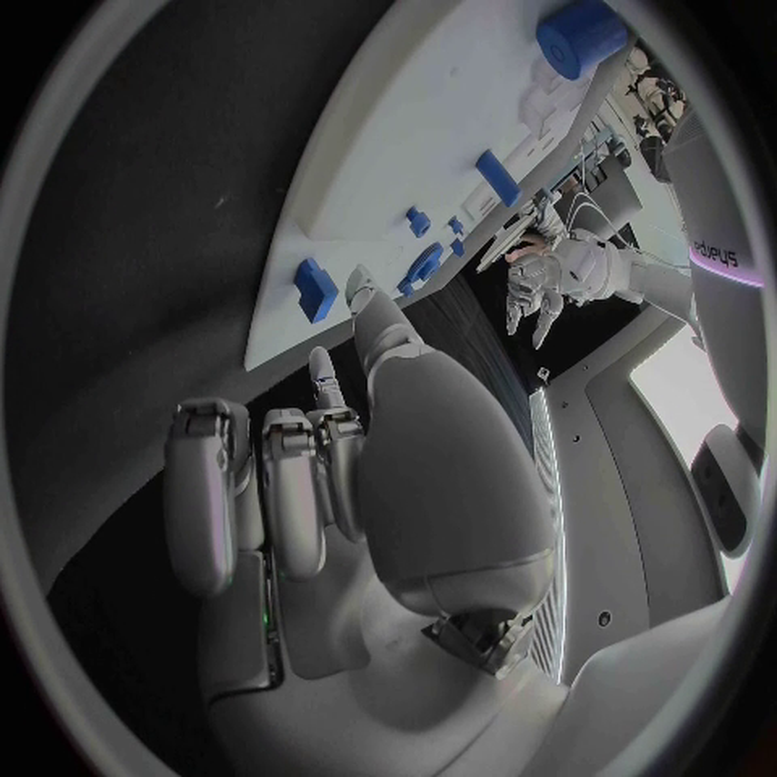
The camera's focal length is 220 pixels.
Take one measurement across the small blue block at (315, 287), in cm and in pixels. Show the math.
Physical size: about 2.1 cm
Endpoints: (300, 298), (330, 278)
Size in pixels = sqrt((330 - 300)^2 + (298 - 278)^2) = 36 px
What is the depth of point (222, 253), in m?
0.076
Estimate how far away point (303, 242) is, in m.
0.106
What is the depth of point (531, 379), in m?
2.822
